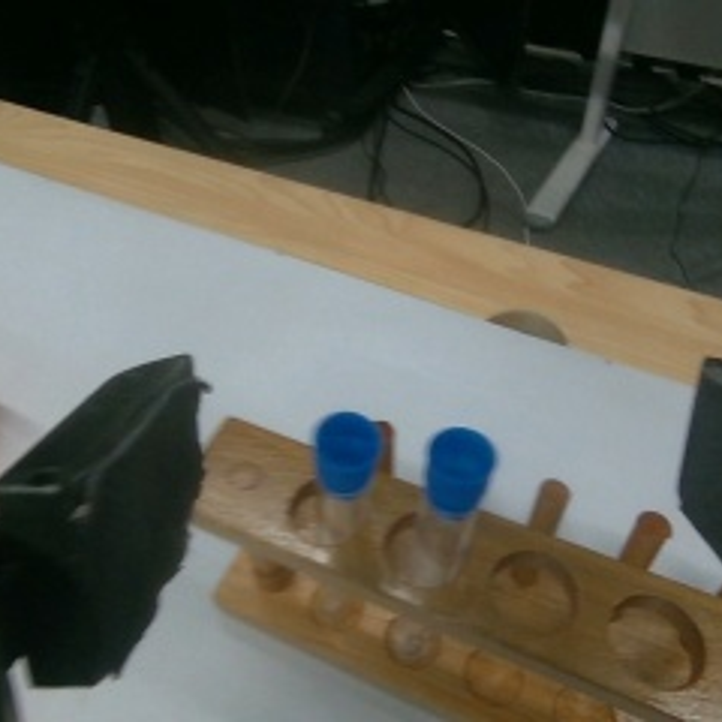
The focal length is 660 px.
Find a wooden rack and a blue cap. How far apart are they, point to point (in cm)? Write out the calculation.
Wooden rack: at (576, 639), depth ≈ 16.1 cm
Blue cap: at (461, 452), depth ≈ 15.2 cm
Offset across the image ≈ 5.6 cm
Depth offset = 16.1 - 15.2 = 0.9 cm
Distance = √(offset across the image² + depth offset²) = √(5.6² + 0.9²) = 5.7 cm
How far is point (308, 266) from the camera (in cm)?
39.1
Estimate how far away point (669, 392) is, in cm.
32.0
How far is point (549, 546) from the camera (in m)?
0.175
